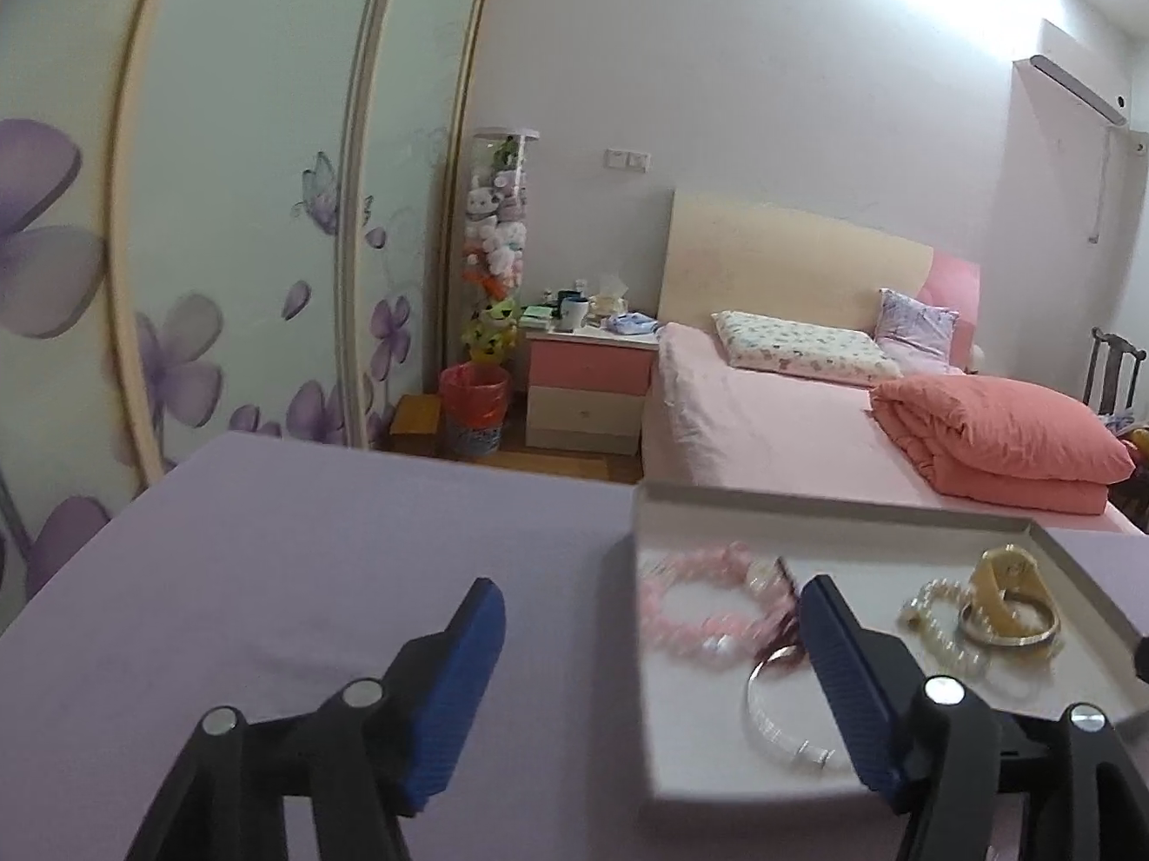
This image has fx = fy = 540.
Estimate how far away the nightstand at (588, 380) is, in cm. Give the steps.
True size ≈ 45.7 cm
Edge pixels: (583, 450), (593, 328)
Apparent size = sqrt((593 - 583)^2 + (450 - 328)^2) = 122 px
Depth = focal length * true size / apparent size = 540 * 45.7 / 122 = 202.3 cm
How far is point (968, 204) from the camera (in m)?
1.977
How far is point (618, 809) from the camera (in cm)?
16.5
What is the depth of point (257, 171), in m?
0.699
